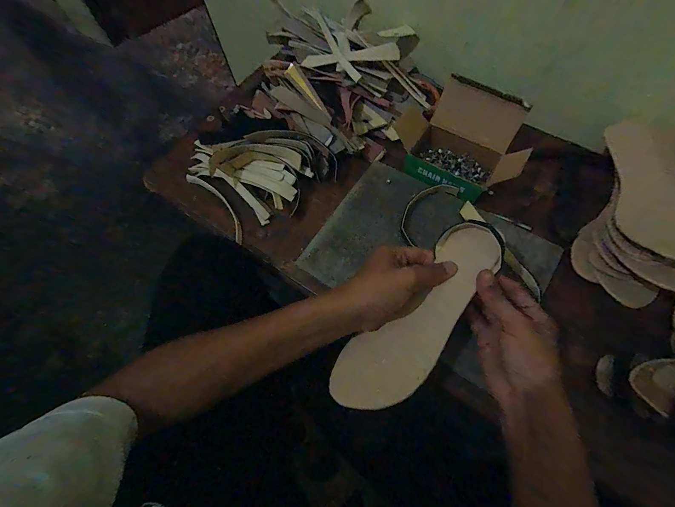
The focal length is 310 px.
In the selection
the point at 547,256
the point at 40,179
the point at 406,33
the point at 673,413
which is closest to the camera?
the point at 673,413

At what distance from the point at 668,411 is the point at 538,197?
0.295 m

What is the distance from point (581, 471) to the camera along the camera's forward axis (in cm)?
25.8

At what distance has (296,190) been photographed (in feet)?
1.539

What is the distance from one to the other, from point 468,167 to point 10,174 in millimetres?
555

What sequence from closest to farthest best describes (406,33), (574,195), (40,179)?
(40,179) < (574,195) < (406,33)

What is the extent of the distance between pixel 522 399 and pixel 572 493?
0.076m

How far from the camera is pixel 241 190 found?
483 millimetres

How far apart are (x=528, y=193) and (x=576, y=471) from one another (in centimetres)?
36.4

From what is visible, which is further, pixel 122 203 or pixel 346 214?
pixel 122 203

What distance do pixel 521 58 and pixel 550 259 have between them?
1.075 ft

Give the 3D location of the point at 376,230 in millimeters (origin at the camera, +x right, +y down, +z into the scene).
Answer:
(56, -33, 446)

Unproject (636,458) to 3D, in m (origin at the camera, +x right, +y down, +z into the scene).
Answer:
(0.305, 0.209, 0.320)

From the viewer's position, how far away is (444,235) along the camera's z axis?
1.140 feet

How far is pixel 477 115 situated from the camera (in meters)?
0.461

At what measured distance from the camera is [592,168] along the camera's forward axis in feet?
1.528

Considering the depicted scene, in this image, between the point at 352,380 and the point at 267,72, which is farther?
the point at 267,72

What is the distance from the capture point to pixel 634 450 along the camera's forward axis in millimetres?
323

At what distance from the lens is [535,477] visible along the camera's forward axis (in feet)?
0.884

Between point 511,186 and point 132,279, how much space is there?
0.601 meters

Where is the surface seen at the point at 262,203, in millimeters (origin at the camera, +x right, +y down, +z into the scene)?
(-116, -76, 484)

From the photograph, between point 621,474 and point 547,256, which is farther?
point 547,256

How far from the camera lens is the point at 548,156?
492 millimetres
